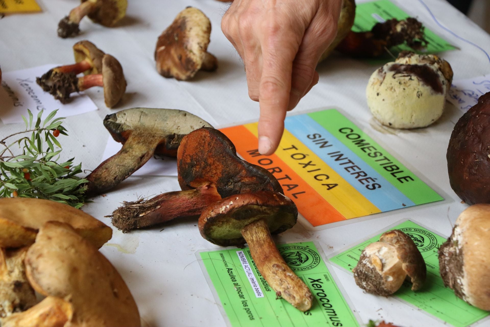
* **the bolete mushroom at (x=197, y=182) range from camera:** 440 mm
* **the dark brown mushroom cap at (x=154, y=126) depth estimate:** 481 mm
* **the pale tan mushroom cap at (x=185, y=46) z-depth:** 583 mm
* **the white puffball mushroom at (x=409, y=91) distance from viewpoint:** 527 mm
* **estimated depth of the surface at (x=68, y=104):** 568 mm
